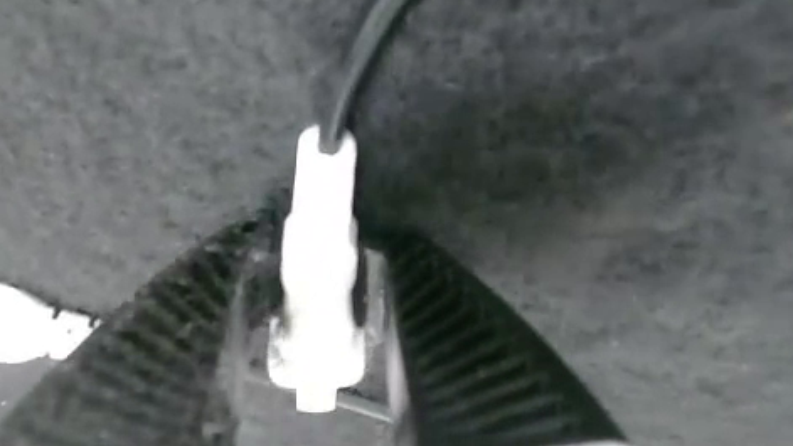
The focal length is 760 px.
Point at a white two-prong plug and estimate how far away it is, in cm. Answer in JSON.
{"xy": [324, 185], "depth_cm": 11.0}
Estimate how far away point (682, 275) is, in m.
0.12
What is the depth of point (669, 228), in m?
0.11
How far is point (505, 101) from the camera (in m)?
0.10
